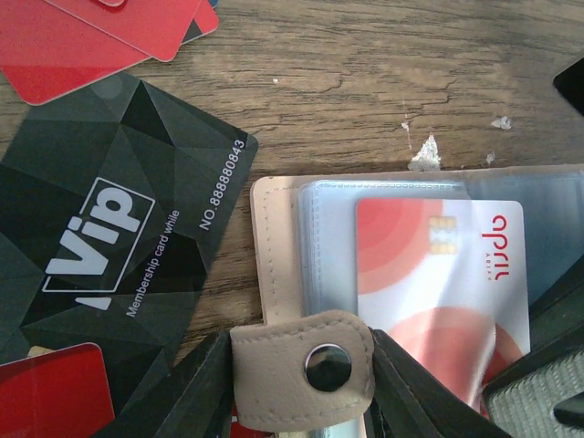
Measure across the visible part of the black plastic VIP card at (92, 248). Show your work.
True size ≈ 6.9 cm
Edges: (50, 348), (159, 91)
Size in the image = √((159 − 50)² + (348 − 91)²) = 279 px
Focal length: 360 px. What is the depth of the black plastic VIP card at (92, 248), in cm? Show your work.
Distance = focal length × true size / size in the image = 360 × 6.9 / 279 = 8.9 cm
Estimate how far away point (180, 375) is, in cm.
6.8
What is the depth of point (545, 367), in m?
0.09
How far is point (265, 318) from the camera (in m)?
0.10
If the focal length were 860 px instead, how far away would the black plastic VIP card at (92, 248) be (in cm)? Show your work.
Distance = focal length × true size / size in the image = 860 × 6.9 / 279 = 21.3 cm
